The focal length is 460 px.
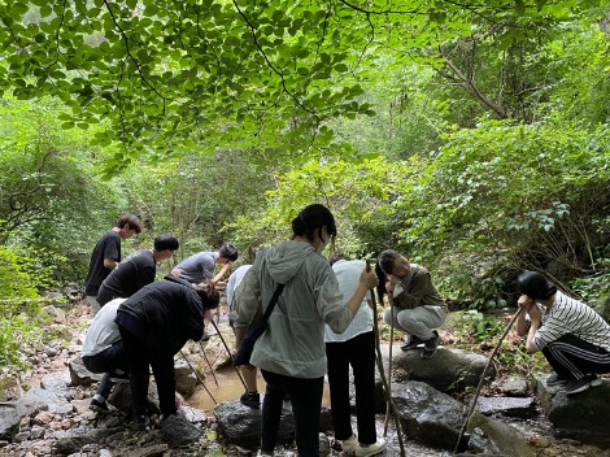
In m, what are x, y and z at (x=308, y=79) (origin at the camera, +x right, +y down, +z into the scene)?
(0.02, -1.27, 4.07)

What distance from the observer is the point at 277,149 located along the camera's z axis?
180 inches

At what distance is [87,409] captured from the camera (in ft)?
18.2

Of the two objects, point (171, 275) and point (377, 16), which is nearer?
point (377, 16)

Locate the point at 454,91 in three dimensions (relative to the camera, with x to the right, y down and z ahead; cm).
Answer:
(410, -374, 1310)

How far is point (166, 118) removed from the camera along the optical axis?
4199 mm

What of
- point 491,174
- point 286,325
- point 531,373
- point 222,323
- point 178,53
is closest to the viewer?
point 286,325

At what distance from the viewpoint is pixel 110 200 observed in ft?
43.8

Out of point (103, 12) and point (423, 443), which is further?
point (423, 443)

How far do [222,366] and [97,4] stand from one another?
5.83m

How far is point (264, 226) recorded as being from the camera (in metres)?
12.1

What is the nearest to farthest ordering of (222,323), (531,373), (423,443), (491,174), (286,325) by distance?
(286,325) → (423,443) → (531,373) → (491,174) → (222,323)

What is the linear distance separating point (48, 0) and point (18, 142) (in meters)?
9.34

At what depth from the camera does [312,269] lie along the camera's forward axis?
3.18m

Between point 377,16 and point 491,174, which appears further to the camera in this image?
point 491,174

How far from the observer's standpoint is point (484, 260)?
28.0 ft

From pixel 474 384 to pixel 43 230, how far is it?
35.2 feet

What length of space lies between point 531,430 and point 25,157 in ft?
39.0

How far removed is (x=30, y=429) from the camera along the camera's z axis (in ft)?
16.3

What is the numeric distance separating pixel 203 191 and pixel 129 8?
11.6 metres

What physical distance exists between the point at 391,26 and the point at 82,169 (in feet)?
33.5

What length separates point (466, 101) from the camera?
12925mm

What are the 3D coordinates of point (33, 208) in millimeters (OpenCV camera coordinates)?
(-6942, -506, 11685)
